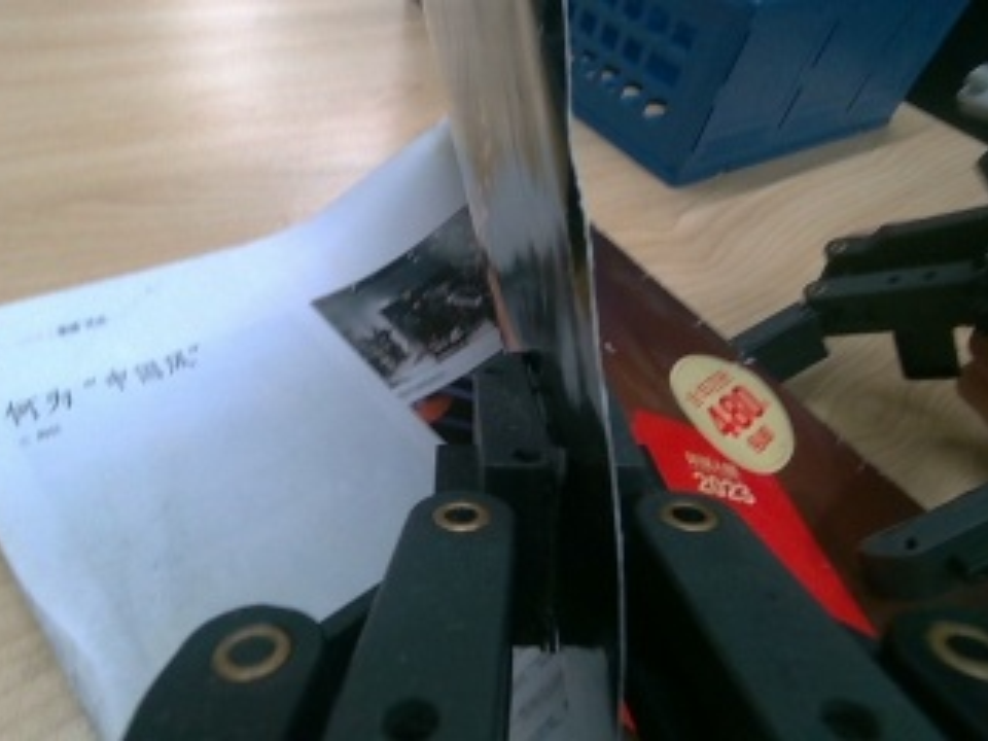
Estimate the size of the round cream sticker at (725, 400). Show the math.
True span ≈ 4.5 cm
Opposite edges: (682, 358), (787, 462)
Span in pixels = √((787 - 682)² + (462 - 358)²) = 148 px
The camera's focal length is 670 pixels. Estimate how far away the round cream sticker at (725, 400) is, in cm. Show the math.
Depth = focal length · true span / span in pixels = 670 · 4.5 / 148 = 20.4 cm
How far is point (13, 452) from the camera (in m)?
0.18
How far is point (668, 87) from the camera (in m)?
0.34
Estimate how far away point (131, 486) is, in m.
0.18
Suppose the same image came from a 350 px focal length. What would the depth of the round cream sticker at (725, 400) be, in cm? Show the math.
Depth = focal length · true span / span in pixels = 350 · 4.5 / 148 = 10.6 cm
